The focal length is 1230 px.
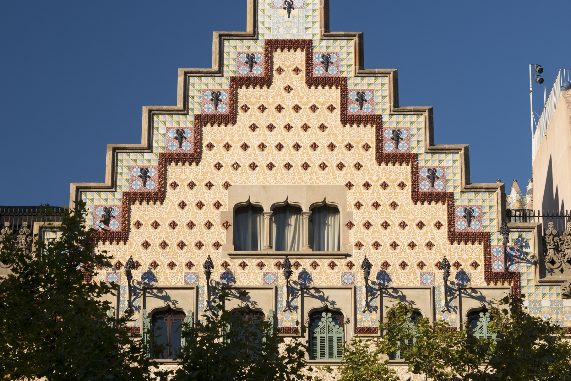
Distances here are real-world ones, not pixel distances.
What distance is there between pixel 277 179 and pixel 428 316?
5.58 metres

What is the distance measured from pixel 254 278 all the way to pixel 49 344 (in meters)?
8.94

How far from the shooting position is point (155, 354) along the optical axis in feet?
76.6

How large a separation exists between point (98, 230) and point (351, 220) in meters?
6.85

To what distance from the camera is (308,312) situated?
3268 cm

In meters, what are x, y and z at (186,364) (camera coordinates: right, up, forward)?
(-1.85, -3.25, 23.05)

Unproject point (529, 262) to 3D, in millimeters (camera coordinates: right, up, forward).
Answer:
(6571, -1938, 33134)

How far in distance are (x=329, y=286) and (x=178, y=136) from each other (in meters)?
5.95

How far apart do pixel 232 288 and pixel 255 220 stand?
8.10 ft

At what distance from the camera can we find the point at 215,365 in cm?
2283

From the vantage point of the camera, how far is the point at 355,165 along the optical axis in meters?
34.0

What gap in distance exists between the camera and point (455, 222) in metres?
33.4

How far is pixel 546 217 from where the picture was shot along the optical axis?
37.1 m

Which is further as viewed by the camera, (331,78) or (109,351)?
(331,78)

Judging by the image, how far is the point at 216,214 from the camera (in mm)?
33611

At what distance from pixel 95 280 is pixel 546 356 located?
13.3 m

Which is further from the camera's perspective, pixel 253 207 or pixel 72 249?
pixel 253 207

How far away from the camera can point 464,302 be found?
3281 centimetres

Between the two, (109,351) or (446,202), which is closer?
(109,351)

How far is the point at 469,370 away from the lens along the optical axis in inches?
1207

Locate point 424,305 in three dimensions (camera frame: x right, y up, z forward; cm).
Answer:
(369, -306, 3272)
